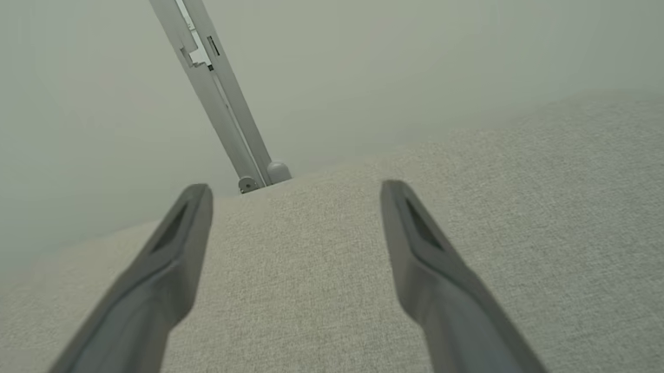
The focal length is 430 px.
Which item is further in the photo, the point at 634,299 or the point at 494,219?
the point at 494,219

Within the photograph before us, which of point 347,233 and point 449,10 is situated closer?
point 347,233

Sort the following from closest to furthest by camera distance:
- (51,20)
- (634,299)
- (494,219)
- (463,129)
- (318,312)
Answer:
(634,299) < (318,312) < (494,219) < (463,129) < (51,20)

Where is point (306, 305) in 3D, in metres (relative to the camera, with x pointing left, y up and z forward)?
(0.018, -0.085, 0.309)

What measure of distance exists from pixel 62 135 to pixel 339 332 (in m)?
0.708

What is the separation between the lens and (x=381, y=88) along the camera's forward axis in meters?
0.749

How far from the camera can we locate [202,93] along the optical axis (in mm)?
726

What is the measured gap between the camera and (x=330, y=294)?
31.1 cm

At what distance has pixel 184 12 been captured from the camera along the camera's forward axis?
661 millimetres

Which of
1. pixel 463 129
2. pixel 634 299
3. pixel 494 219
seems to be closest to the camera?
pixel 634 299

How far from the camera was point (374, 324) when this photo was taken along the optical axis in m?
0.279

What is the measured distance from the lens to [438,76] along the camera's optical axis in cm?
74.4

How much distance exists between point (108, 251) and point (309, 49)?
0.443 metres

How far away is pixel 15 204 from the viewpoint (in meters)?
0.809

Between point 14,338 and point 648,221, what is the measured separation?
522mm

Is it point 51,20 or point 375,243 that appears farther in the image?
point 51,20

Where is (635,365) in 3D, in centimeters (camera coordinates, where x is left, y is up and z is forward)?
(-14.4, -8.5, 22.2)

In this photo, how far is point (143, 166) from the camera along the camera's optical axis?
2.583ft

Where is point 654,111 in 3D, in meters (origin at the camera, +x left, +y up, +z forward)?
(-0.285, 0.067, 0.405)

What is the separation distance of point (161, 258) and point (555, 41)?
793mm

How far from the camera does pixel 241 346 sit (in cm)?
29.3

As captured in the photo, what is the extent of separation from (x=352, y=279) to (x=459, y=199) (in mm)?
114

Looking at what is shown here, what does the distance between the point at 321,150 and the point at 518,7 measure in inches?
15.61
